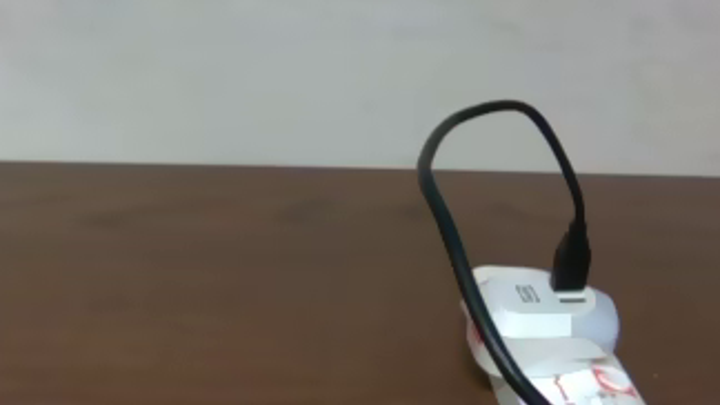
- the surface at (316, 176) z distance from camera: 0.582 metres
- the surface at (576, 310) z-depth: 0.340 metres
- the surface at (418, 305) distance to camera: 0.430 metres
- sensor-to-surface at (570, 110) distance: 0.607 metres
- real distance the surface at (316, 176) to the surface at (418, 305): 0.186 metres
